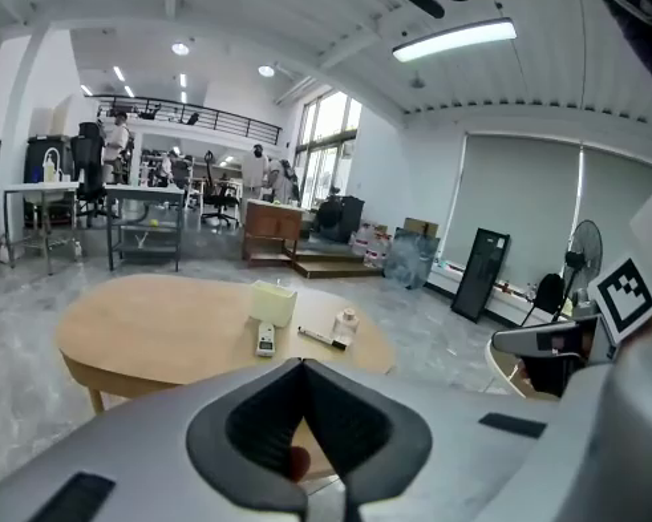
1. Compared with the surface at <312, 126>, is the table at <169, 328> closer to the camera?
yes
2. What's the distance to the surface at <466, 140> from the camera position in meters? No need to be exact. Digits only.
2.7
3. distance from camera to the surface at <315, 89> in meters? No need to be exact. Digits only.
5.4
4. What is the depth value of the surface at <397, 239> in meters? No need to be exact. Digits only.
3.0
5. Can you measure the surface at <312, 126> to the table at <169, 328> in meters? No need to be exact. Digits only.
7.1
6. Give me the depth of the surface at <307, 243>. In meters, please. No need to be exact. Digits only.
3.0
